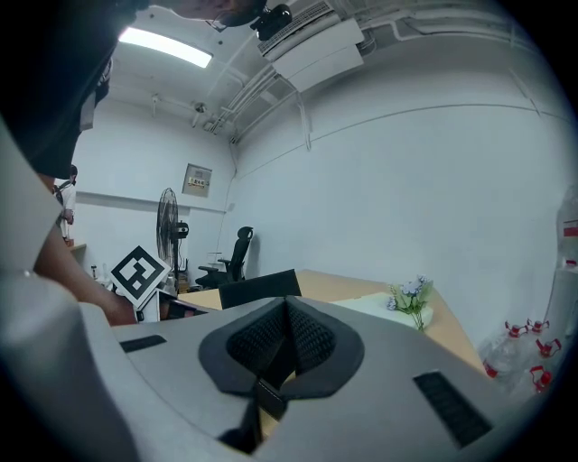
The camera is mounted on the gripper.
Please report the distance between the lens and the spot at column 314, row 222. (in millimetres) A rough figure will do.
1243 millimetres
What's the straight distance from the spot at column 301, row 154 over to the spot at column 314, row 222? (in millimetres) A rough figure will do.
801 millimetres
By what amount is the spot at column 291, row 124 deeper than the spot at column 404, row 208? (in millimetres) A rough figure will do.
812 millimetres
